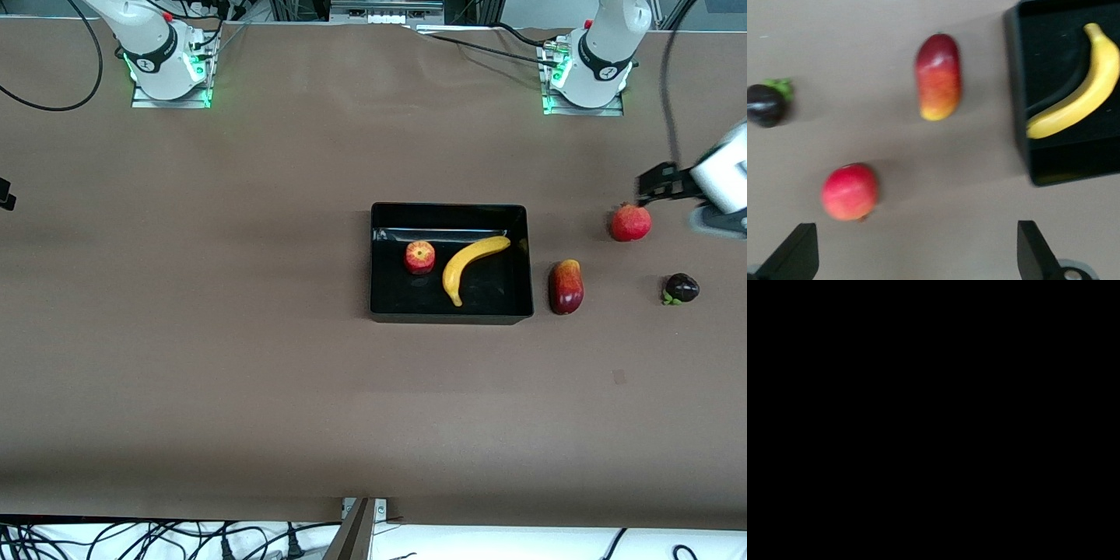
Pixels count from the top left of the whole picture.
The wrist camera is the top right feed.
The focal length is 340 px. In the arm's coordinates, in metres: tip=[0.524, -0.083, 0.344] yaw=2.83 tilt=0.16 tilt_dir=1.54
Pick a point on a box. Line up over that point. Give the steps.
Box: at (1021, 115)
Where the gripper would land: (923, 93)
Offset right in the picture ~ 0.127 m
Offset up in the picture ~ -0.024 m
Picture right, in the arm's axes = (cos(yaw), sin(yaw)) = (cos(2.83), sin(2.83)) = (-0.952, 0.307)
Picture up, in the arm's axes = (-sin(yaw), cos(yaw)) = (-0.307, -0.952)
Move = offset right * picture right + offset up * picture up = 0.127 * (-0.952, 0.307) + (-0.024) * (-0.307, -0.952) = (-0.114, 0.062) m
New position = tip + move = (0.524, -0.083) + (-0.114, 0.062) = (0.410, -0.021) m
Distance to move = sqrt((-0.114)**2 + 0.062**2) = 0.130 m
Already lined up (within 0.02 m)? 0.130 >= 0.02, so no
